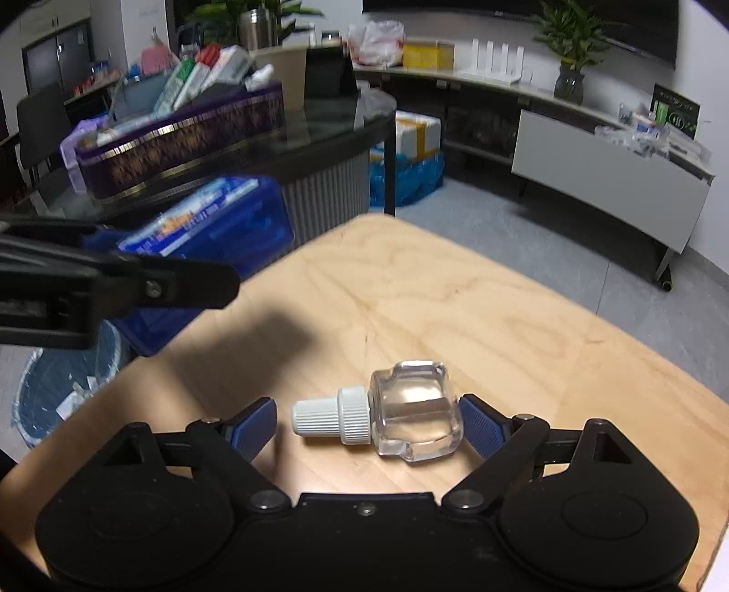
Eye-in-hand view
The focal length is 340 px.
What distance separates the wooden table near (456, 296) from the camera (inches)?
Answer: Depth: 9.2 in.
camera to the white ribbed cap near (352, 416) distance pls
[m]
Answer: Approximately 0.142 m.
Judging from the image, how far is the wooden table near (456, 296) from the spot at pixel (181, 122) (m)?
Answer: About 0.297 m, straight-line.
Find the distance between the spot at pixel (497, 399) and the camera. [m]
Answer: 0.175 m or so.
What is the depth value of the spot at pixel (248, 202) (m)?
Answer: I'd say 0.123 m.
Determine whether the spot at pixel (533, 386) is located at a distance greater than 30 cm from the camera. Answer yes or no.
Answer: no
